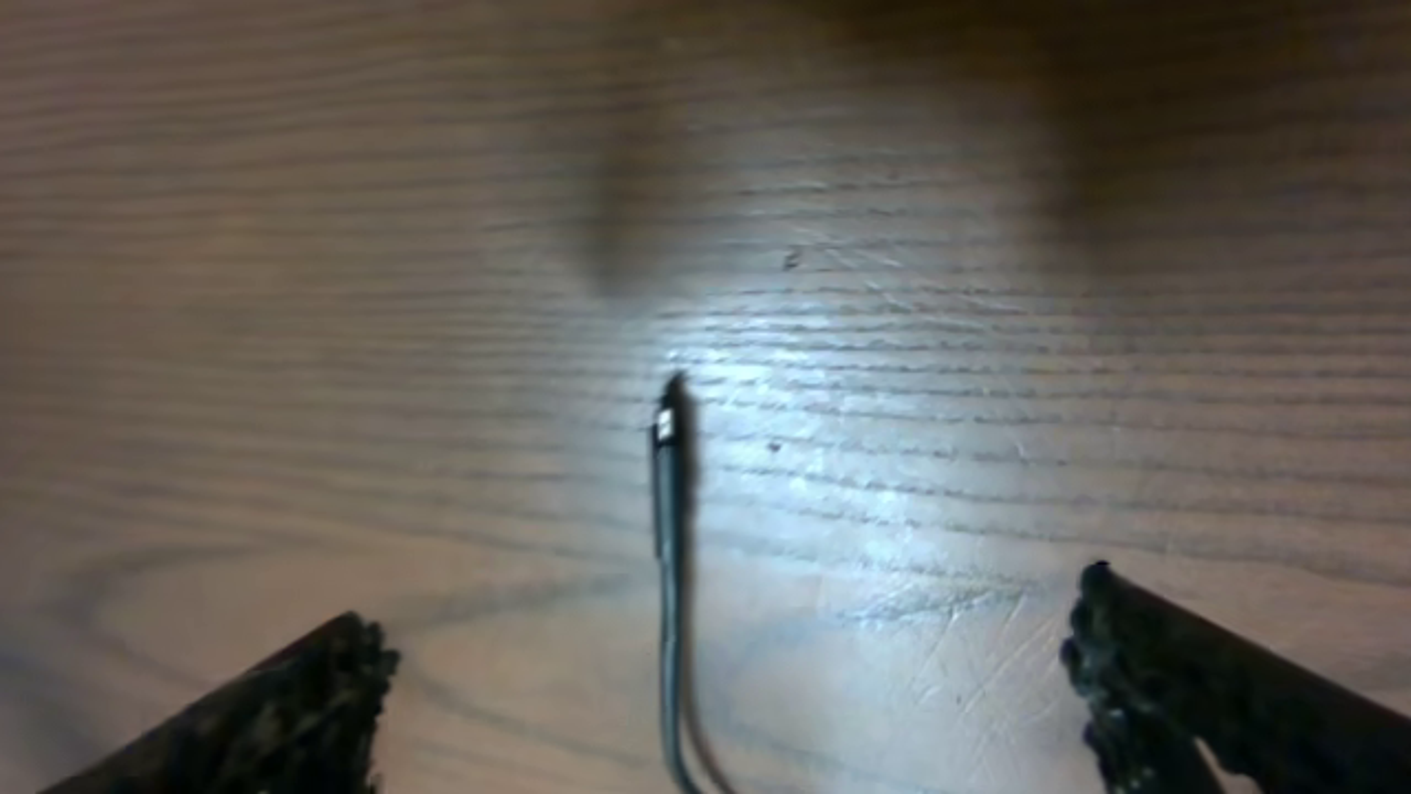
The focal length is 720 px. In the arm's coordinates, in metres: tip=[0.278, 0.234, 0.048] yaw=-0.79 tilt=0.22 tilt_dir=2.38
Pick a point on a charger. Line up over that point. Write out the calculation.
Charger: pixel (669, 530)
Spot straight below the gripper: (762, 447)
Offset right in the picture: about -0.020 m
Offset up in the picture: about -0.024 m
Picture right, in the arm's axes = (cos(yaw), sin(yaw)) = (cos(-0.79), sin(-0.79)) = (0.704, -0.710)
Picture up, in the arm's axes = (-sin(yaw), cos(yaw)) = (0.710, 0.704)
Move = offset right * picture right + offset up * picture up = -0.020 * (0.704, -0.710) + (-0.024) * (0.710, 0.704) = (-0.031, -0.003) m
Target = tip + move = (0.278, 0.234) + (-0.031, -0.003) = (0.247, 0.231) m
Length of the move = sqrt((-0.031)^2 + (-0.003)^2) = 0.031 m
Lined up before the move (within 0.02 m)? 0.031 >= 0.02, so no
